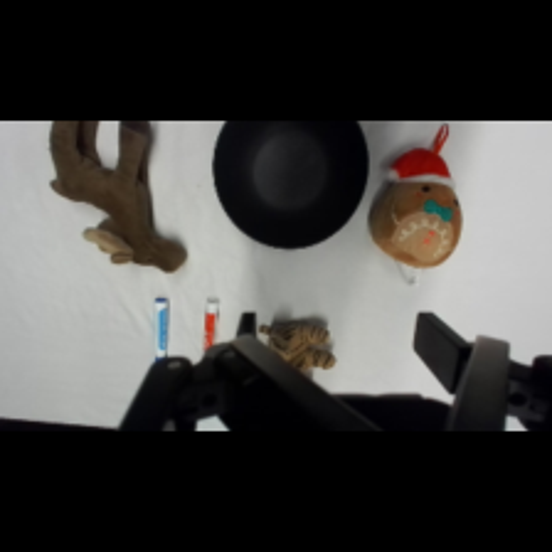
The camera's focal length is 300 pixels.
Input: is there a red marker here
(Y/N)
Output: Y
Input: Give a pixel on the blue marker, and its distance along the optical axis in mm. Answer 'skip' if you can't see it.
Output: x=161, y=324, 453 mm
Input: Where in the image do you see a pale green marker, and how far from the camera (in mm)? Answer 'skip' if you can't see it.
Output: skip
Input: What is the depth value of the spot at pixel x=112, y=368? Tell me briefly.
Output: Somewhere near 491 mm.
Input: does the camera sit more than 200 mm from the spot at pixel x=383, y=183
(Y/N)
Output: Y
